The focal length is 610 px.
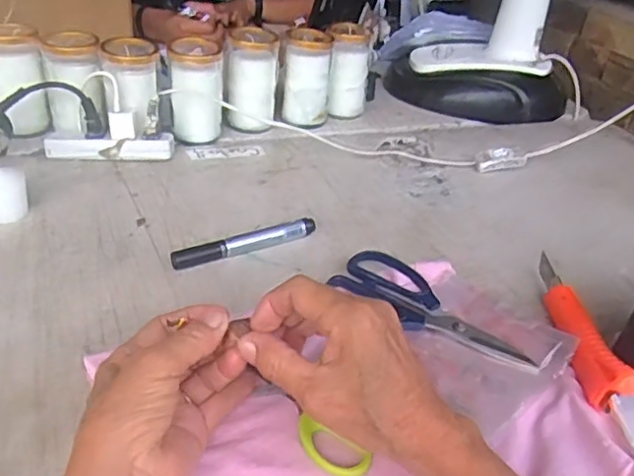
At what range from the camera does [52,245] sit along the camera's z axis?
1.722 ft

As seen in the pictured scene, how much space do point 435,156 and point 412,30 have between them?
35.9 cm

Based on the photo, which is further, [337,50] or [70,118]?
[337,50]

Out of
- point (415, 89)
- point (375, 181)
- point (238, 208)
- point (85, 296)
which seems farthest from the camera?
point (415, 89)

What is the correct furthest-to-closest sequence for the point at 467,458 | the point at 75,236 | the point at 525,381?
the point at 75,236, the point at 525,381, the point at 467,458

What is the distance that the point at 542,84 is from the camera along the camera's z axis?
940 mm

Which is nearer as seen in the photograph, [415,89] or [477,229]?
[477,229]

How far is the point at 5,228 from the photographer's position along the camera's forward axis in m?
0.542

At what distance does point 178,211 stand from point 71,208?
0.330 feet

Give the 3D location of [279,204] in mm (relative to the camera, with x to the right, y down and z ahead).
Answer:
(-39, -35, 625)

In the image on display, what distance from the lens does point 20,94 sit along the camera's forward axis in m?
0.678

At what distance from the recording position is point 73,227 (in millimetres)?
551

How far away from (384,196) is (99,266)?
0.308 m

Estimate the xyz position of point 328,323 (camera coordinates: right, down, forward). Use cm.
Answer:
(0.6, 4.4, 31.6)

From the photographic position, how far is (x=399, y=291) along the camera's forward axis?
49.1cm

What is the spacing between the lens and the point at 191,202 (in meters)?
0.611

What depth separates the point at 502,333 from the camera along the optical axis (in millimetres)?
464

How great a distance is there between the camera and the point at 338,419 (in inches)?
12.03

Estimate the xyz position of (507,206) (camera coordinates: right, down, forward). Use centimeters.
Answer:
(21.1, -3.5, 67.4)

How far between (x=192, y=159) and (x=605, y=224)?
461 millimetres

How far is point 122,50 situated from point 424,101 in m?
0.490

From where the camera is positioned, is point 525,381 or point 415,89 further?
point 415,89

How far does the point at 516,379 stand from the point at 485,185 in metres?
0.326
